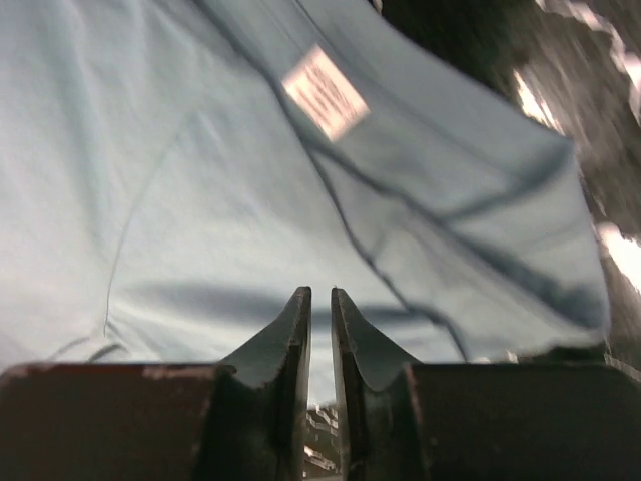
(1) To centre the cloth seen at x=176, y=190 in the photo, should the cloth seen at x=176, y=190 be slid right or left, as seen from the camera?
Solution: Right.
(2) To look directly at the cloth seen at x=176, y=190, should a person facing the camera head-on turn left or right?
Solution: Right.
